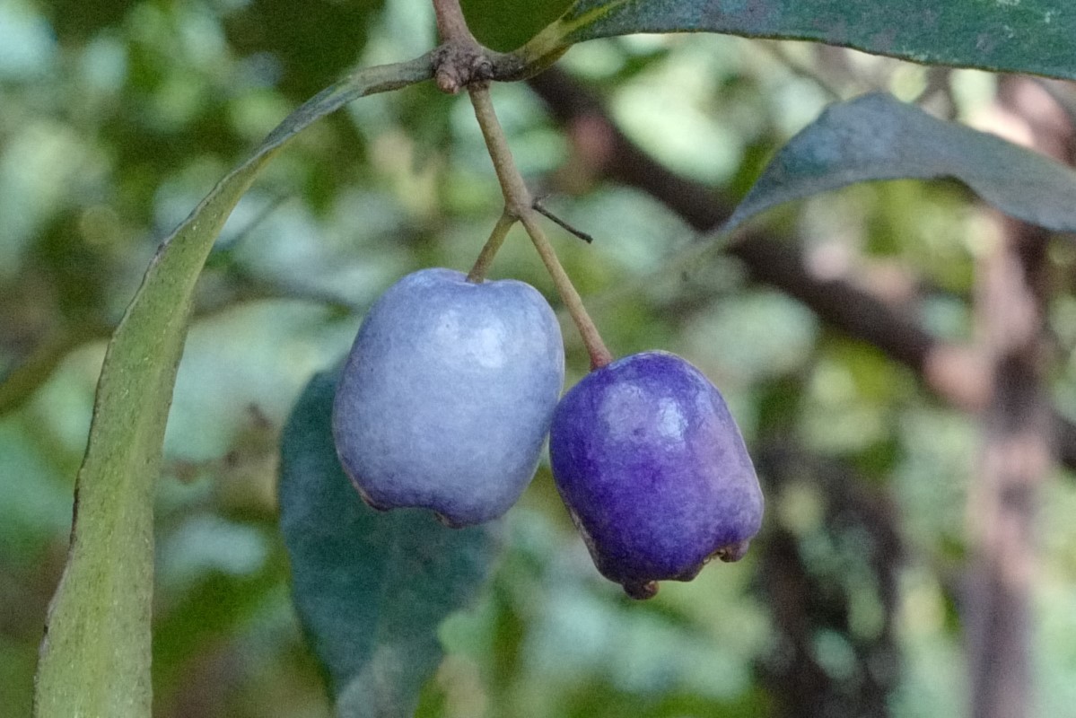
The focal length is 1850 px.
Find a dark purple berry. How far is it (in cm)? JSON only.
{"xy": [654, 470], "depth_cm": 8.8}
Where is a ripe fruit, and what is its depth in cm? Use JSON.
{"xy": [449, 394], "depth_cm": 8.8}
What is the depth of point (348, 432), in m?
0.090
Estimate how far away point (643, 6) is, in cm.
9.0
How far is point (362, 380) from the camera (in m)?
0.090
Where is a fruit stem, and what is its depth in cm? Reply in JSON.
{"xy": [529, 221], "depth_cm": 9.1}
